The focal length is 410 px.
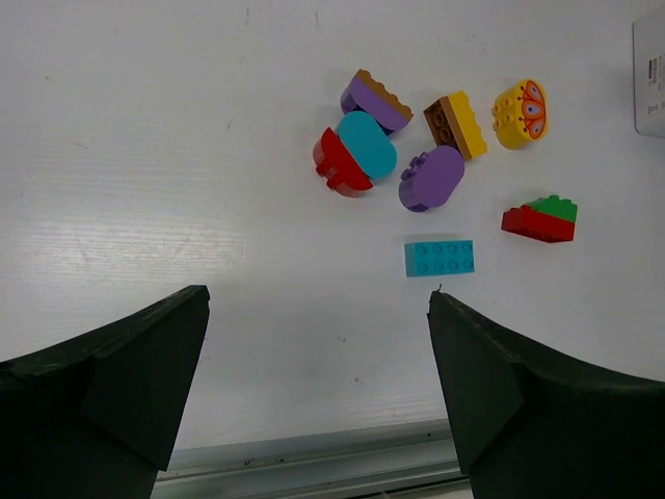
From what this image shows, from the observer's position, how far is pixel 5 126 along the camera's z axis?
1.000 feet

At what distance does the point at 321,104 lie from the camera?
14.75 inches

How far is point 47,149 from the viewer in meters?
0.312

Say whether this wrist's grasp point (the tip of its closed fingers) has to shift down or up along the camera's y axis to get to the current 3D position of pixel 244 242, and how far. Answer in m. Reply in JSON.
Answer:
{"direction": "up", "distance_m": 0.026}

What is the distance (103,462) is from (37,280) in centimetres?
28.2

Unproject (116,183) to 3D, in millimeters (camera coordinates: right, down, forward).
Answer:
(-172, -56, 324)

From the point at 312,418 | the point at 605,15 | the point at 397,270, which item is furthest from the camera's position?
the point at 605,15

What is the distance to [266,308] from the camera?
0.351 m

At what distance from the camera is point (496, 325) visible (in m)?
0.107

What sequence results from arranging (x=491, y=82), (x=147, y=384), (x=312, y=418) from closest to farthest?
(x=147, y=384)
(x=312, y=418)
(x=491, y=82)

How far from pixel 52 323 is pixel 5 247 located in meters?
0.066

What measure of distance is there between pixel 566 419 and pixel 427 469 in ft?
1.273

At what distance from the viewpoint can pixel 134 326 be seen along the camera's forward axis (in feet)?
0.337

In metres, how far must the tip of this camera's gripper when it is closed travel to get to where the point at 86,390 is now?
0.083

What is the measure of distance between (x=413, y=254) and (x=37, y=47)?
13.72 inches

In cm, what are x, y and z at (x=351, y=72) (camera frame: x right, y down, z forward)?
(1.8, -17.1, 38.5)

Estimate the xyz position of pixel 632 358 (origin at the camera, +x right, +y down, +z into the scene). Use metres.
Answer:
(0.342, 0.120, 0.461)

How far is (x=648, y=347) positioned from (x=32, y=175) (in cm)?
64.0

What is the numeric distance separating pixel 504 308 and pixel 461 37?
0.284 metres

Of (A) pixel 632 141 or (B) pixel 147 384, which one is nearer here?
(B) pixel 147 384

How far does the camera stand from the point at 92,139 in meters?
0.321

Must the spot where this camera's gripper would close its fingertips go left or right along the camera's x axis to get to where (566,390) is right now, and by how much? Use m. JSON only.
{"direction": "right", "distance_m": 0.042}

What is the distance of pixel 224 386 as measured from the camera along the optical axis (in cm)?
33.8

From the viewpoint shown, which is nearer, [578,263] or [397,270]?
[397,270]

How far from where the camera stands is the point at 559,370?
0.248 feet

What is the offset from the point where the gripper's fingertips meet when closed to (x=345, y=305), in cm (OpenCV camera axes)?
(1.8, 3.0, 22.1)

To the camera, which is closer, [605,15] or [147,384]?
[147,384]
